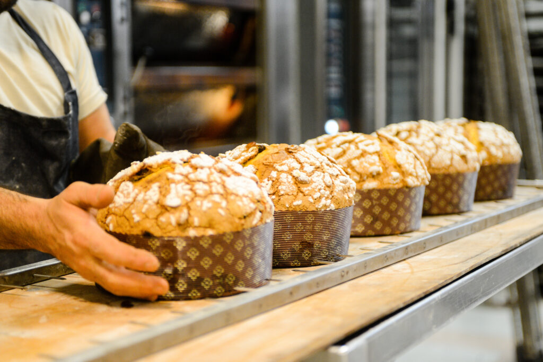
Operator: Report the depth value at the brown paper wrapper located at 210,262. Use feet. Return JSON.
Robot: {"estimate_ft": 3.6}
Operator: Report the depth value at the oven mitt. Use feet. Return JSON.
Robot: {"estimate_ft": 4.3}
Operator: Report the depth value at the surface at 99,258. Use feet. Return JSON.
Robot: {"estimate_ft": 3.5}
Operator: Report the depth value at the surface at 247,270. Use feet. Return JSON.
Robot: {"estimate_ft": 3.7}
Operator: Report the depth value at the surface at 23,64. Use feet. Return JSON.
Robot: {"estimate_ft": 5.4}
